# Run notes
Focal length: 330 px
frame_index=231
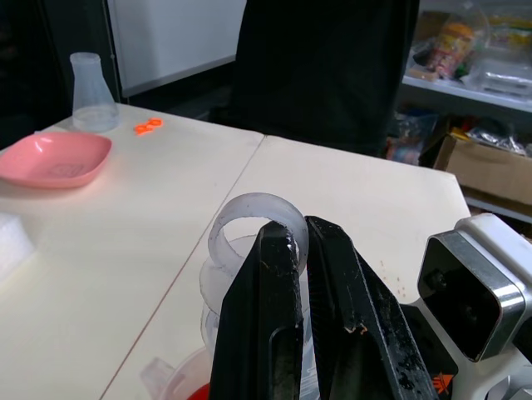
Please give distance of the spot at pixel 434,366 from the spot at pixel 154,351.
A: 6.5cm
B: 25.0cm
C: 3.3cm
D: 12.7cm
B
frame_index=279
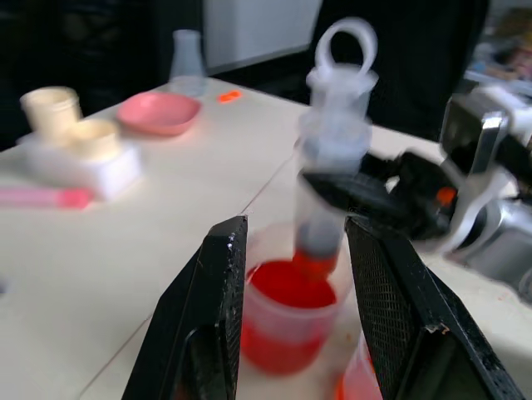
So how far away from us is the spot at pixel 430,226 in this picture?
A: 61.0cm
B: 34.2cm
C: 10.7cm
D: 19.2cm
D
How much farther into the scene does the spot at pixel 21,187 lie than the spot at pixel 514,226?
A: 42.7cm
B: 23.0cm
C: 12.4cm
B
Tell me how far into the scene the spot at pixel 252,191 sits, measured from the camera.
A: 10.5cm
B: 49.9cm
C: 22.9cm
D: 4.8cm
B
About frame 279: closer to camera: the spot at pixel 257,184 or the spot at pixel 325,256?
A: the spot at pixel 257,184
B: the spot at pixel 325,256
B
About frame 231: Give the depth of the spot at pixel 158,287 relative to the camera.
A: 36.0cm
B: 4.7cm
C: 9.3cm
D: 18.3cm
A
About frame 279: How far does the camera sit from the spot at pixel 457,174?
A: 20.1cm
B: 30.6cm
A
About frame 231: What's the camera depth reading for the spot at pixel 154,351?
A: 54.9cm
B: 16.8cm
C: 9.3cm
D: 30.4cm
D
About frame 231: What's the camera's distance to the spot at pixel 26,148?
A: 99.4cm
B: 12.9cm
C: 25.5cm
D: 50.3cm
D
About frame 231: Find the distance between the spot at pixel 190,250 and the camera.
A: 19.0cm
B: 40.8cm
B
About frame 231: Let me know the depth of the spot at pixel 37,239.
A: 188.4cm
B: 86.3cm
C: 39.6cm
C
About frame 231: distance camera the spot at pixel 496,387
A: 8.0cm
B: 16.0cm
B
